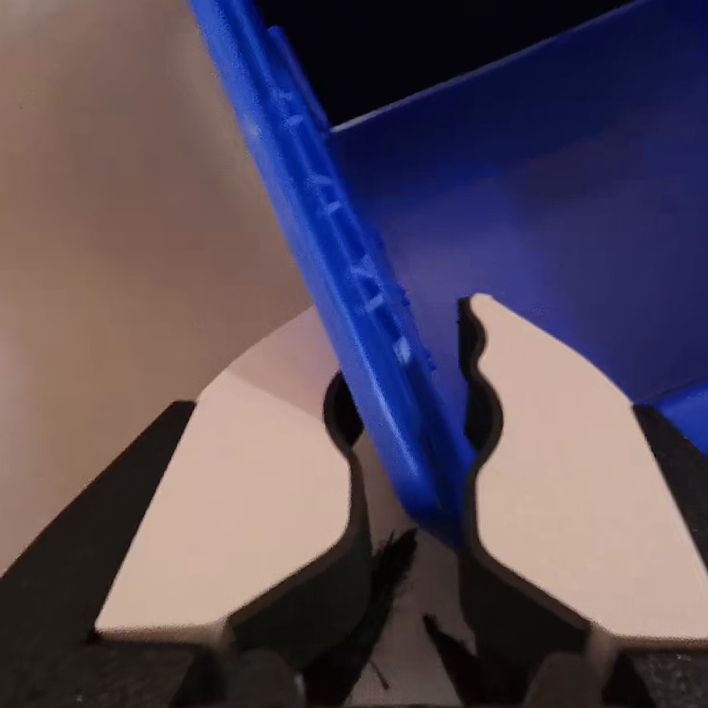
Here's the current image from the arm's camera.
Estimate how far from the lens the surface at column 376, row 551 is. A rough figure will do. 7 in
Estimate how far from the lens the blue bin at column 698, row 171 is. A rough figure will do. 7 in
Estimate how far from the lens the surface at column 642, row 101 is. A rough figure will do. 8 in
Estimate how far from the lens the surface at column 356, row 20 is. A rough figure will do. 7 in
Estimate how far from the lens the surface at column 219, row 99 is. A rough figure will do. 9 in
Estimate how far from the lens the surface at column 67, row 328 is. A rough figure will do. 9 in
